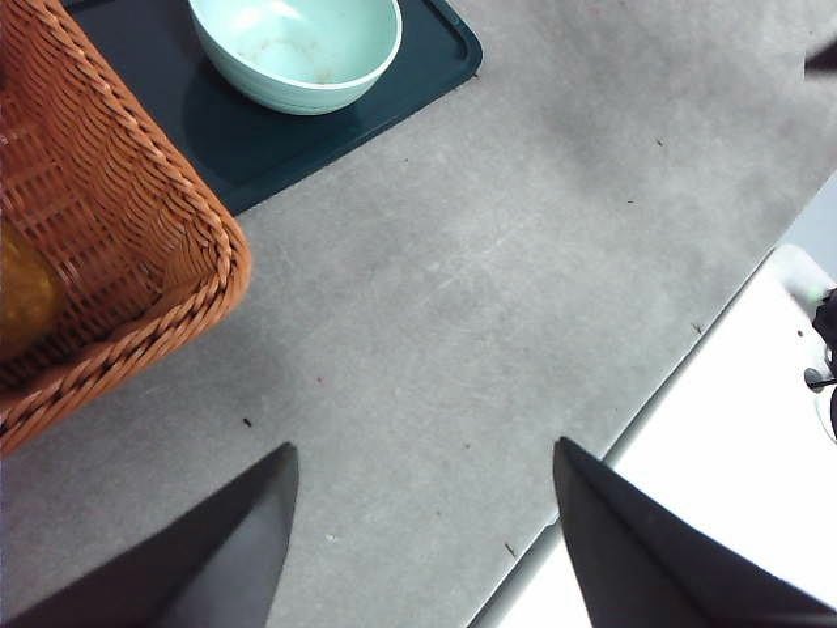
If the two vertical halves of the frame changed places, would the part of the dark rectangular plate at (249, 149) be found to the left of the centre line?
No
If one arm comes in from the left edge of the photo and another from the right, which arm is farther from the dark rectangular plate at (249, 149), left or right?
Right
